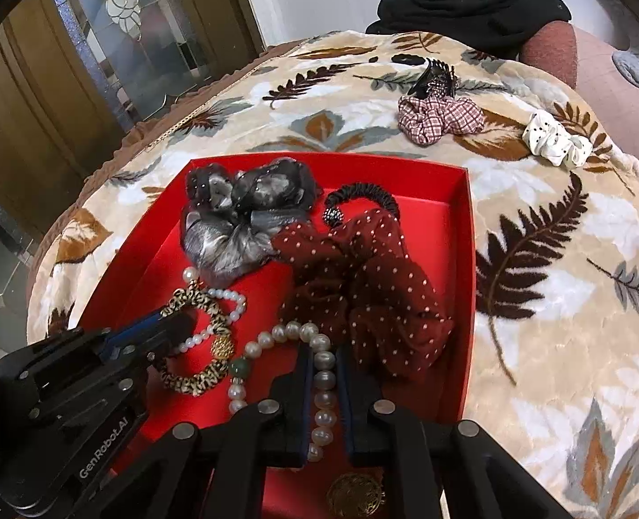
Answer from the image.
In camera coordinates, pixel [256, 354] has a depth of 0.135 meters.
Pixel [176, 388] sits 0.131 meters from the camera.
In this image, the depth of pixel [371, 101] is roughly 0.296 meters.
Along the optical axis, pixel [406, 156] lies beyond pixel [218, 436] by 0.167 meters.
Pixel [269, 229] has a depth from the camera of 0.155 meters.
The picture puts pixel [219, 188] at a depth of 0.156 meters.
